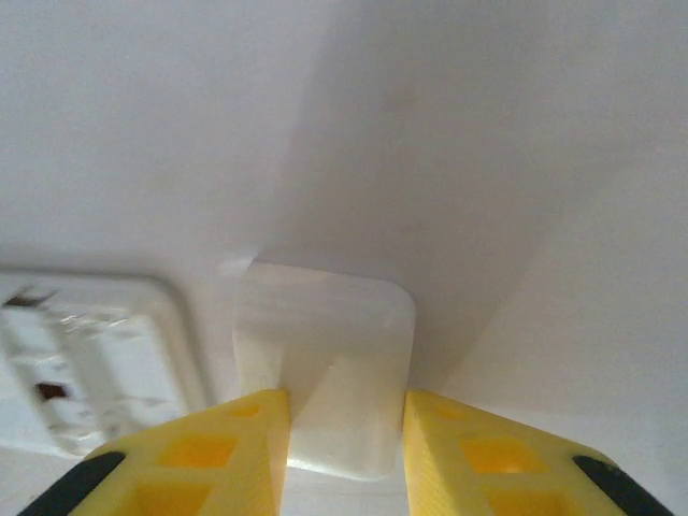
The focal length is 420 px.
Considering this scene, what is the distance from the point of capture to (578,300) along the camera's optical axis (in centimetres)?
7.9

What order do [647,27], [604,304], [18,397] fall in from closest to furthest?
[647,27], [604,304], [18,397]

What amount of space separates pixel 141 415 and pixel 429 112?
0.337 feet

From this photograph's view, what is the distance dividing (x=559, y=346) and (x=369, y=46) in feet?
0.22

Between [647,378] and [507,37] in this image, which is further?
[647,378]

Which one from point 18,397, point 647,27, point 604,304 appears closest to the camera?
point 647,27

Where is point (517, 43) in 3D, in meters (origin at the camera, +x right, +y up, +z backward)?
(0.026, 0.032, -0.062)

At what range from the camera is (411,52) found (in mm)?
66

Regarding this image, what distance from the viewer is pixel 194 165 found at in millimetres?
82

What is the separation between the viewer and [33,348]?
95mm

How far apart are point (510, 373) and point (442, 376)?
1.4 cm

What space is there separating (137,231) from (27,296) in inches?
1.21

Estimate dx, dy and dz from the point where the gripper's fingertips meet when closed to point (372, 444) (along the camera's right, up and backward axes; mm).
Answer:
(6, -9, -3)

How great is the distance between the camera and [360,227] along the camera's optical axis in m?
0.08

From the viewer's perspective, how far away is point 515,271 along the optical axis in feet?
0.26

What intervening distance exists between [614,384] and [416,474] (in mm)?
45

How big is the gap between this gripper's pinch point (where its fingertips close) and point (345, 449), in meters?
0.01

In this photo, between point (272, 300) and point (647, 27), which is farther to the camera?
point (272, 300)

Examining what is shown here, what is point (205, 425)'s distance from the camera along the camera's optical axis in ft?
0.24

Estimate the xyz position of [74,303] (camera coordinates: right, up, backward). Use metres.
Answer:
(-0.060, -0.010, -0.094)

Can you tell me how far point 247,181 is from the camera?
0.08 m

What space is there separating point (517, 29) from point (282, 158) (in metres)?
0.04

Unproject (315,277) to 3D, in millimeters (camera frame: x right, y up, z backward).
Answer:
(-5, -4, -86)

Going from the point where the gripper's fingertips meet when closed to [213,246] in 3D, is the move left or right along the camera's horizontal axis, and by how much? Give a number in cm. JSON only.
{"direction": "left", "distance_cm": 2.9}

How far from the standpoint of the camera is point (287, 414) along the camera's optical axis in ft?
0.29
